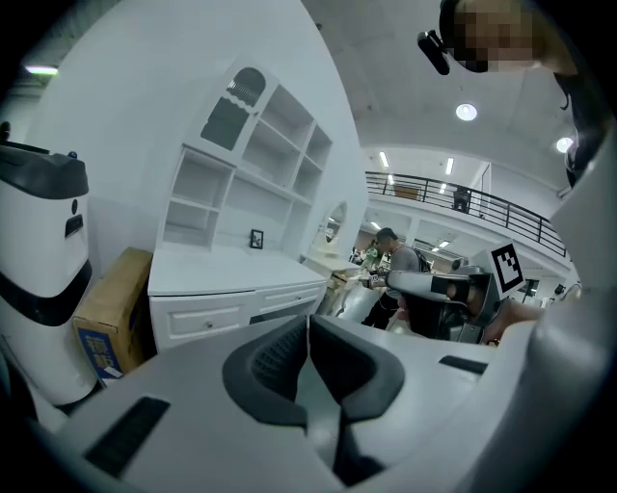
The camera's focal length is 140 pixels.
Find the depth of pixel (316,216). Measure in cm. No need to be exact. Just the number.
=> 176
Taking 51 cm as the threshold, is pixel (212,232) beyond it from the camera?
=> Yes.
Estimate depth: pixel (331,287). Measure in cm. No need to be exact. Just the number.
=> 178
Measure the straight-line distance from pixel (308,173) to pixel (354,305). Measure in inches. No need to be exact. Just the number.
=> 101
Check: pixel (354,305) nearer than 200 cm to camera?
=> No.
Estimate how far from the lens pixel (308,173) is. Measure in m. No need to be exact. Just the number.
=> 1.32
